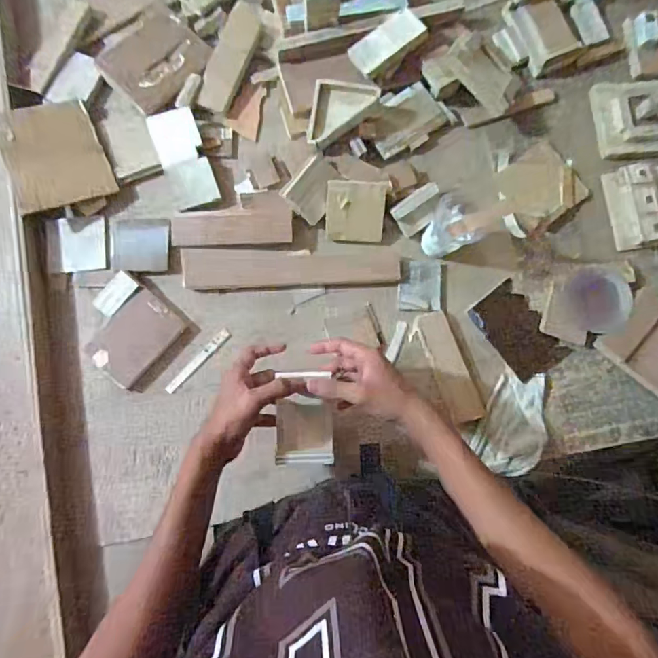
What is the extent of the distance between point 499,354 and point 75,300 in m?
0.618

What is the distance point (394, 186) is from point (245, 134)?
9.66 inches

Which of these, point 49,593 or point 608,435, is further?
point 608,435

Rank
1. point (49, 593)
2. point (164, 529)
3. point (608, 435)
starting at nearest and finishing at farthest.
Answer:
point (164, 529), point (49, 593), point (608, 435)

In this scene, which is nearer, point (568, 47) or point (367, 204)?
point (367, 204)

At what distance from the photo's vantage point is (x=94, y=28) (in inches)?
27.79

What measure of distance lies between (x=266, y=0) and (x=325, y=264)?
0.439 metres

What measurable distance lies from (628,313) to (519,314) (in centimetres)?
15.3

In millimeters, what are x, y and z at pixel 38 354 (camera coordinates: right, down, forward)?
(-399, 35, 629)

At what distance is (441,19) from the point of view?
697 millimetres

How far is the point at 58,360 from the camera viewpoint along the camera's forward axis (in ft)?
2.146

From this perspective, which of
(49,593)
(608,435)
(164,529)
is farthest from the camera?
(608,435)

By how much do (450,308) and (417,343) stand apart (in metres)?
0.072

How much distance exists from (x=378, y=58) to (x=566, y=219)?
37.3 cm

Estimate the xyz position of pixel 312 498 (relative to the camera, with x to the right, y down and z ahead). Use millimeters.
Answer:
(-15, 156, 426)

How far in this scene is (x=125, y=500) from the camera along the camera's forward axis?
64.1 centimetres

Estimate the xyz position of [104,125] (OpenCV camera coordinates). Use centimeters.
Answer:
(-33.8, -30.7, 68.4)

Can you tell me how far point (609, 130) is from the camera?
0.720 m

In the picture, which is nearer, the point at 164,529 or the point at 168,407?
the point at 164,529

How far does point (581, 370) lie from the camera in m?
0.682

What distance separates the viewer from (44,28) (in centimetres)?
70.3

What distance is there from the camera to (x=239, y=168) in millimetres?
695

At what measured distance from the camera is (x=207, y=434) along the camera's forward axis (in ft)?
1.533
